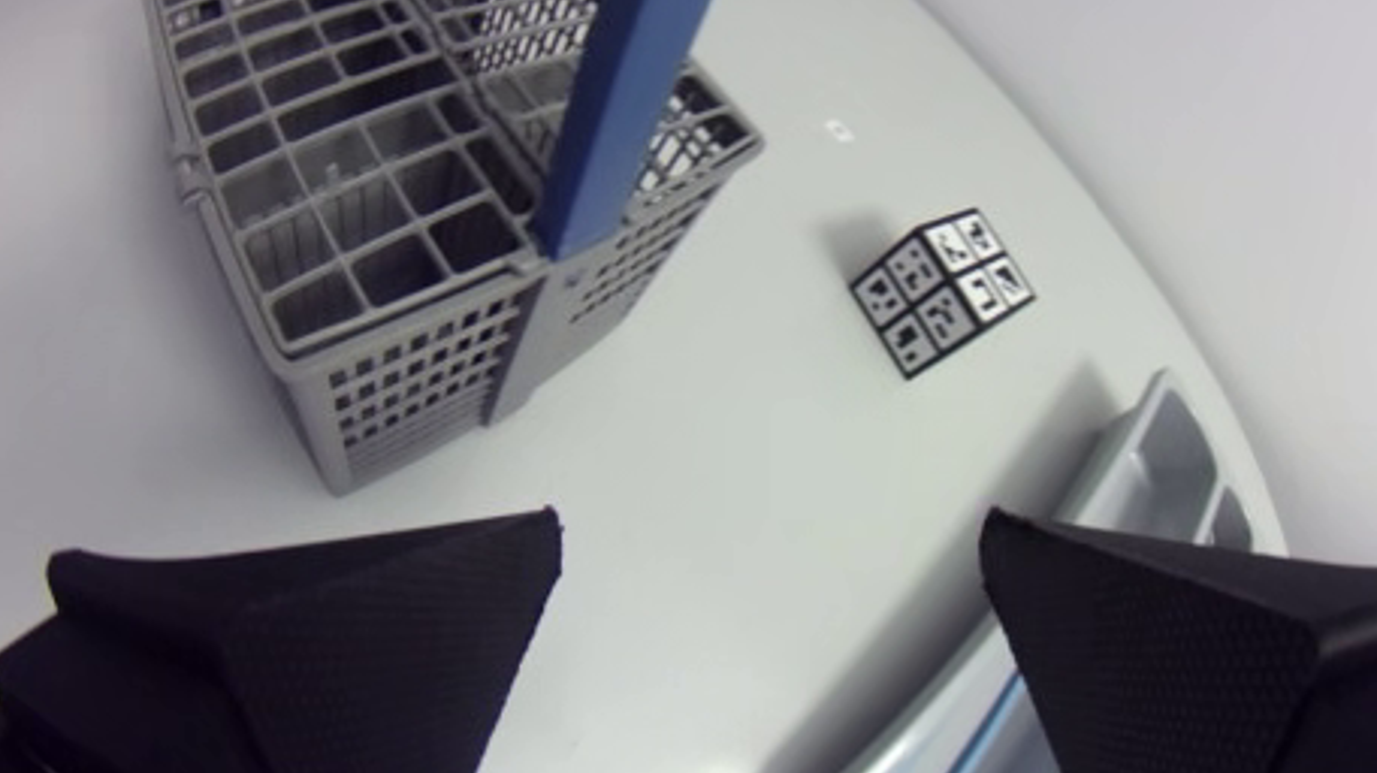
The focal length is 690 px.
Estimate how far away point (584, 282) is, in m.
0.177
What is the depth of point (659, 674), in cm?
22.9
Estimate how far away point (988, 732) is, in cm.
27.8
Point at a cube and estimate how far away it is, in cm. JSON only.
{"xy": [943, 285], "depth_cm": 32.1}
